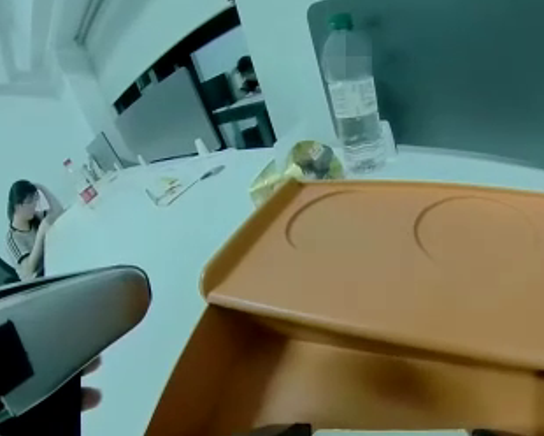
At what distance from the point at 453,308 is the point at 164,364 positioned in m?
0.296

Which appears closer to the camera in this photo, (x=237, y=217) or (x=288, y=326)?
(x=288, y=326)

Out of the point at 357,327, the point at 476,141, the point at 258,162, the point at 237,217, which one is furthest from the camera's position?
the point at 258,162

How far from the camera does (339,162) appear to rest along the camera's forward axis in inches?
17.47

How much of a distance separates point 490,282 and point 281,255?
14.3cm

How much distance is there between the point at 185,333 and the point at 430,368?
0.869 ft

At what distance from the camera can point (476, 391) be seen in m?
0.107

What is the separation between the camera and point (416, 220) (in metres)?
0.174

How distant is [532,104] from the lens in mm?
245

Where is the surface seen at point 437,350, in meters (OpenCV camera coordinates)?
(0.075, 0.061, 0.097)

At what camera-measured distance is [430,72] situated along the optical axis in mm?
337

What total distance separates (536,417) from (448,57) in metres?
0.425

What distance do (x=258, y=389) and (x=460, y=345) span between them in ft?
0.518

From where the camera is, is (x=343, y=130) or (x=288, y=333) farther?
(x=343, y=130)

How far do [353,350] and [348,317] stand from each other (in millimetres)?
62

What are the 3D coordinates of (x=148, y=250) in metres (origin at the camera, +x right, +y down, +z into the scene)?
(-0.234, 0.051, 0.531)

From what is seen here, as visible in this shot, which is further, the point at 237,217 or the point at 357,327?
the point at 237,217

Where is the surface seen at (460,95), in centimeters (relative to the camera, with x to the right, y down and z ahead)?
(24.2, -19.4, 32.0)

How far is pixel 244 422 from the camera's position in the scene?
17.0 centimetres

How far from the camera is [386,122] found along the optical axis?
1.417 feet

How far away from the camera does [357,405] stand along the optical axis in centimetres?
14.1

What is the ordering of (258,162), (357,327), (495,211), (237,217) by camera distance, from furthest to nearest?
1. (258,162)
2. (237,217)
3. (495,211)
4. (357,327)

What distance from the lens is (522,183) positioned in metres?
0.266
